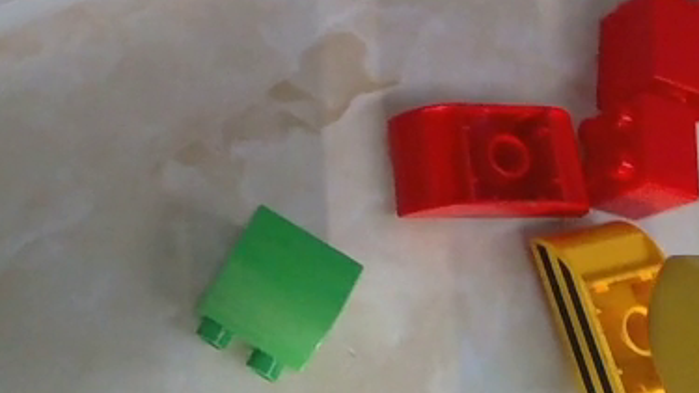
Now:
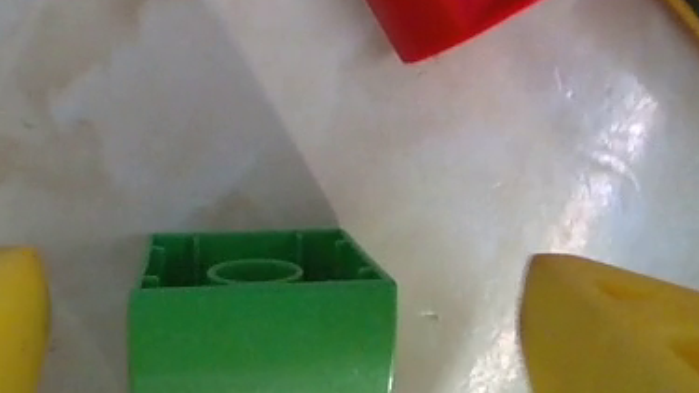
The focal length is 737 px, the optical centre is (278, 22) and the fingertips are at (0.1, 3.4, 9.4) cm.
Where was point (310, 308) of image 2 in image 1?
[314, 259]
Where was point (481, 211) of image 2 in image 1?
[400, 315]
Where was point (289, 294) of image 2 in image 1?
[311, 245]
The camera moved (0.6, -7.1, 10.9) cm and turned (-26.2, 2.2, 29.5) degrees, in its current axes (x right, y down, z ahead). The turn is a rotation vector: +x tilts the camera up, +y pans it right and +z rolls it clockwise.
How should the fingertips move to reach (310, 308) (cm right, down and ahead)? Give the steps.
Same point in image 1: (314, 259)
Lens distortion: small
Corrected for the turn = (314, 259) rotated by (26.2, -2.2, -29.5) degrees = (309, -112)
Shift in y = -112 - 308 = -420 px
Pixels from centre = -112 - 22 = -134 px
Depth = (focal length * move down - pixels from centre * move ahead) / shift = (737 * (-7.1) - (-134) * 10.9) / (-420) = (-5232.7 - (-1460.6)) / (-420) = -3772.1 / (-420) = 9.0 cm
Right of the camera = (x - centre x) * depth / focal length = (310 - 278) * 9.0 / 737 = 0.4 cm
Down from the camera = (y - centre y) * depth / focal length = (308 - 22) * 9.0 / 737 = 3.5 cm
From the fingertips = (right, down, depth) - fingertips = (0.4, 3.5, 9.0) - (0.1, 3.4, 9.4) = (0.3, 0.1, -0.4) cm
Between the fingers? yes
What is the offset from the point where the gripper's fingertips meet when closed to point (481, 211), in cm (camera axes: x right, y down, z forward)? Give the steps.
Same point in image 1: (400, 315)
Lens distortion: small
Corrected for the turn = (400, 315) rotated by (26.2, -2.2, -29.5) degrees = (404, -107)
Shift in y = -107 - 211 = -318 px
Pixels from centre = -107 - 22 = -129 px
Depth = (focal length * move down - pixels from centre * move ahead) / shift = (737 * (-7.1) - (-129) * 10.9) / (-318) = (-5232.7 - (-1406.1)) / (-318) = -3826.6 / (-318) = 12.0 cm
Right of the camera = (x - centre x) * depth / focal length = (481 - 278) * 12.0 / 737 = 3.3 cm
Down from the camera = (y - centre y) * depth / focal length = (211 - 22) * 12.0 / 737 = 3.1 cm
From the fingertips = (right, down, depth) - fingertips = (3.3, 3.1, 12.0) - (0.1, 3.4, 9.4) = (3.2, -0.3, 2.6) cm
Between the fingers? no
